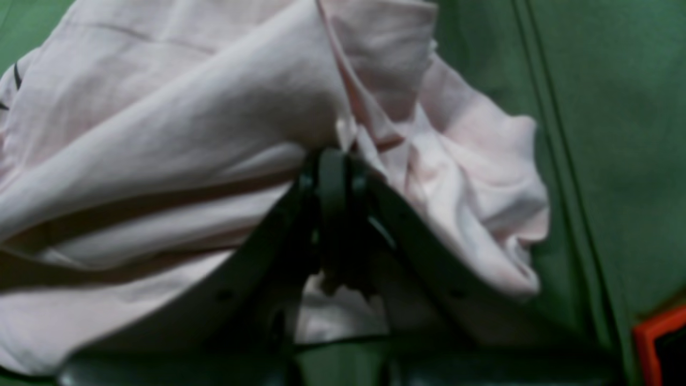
Prompt: Tell me the distance from the camera to the red clamp at (651, 335).
Response: 9.0 cm

Prompt: Let me know the depth of point (381, 41).
Response: 10.8 cm

Prompt: What's the straight distance from the red clamp at (651, 335) over to point (675, 91)?
Response: 9.1 cm

Prompt: In this picture, how far from the camera is point (675, 91)?
Response: 11.0 cm

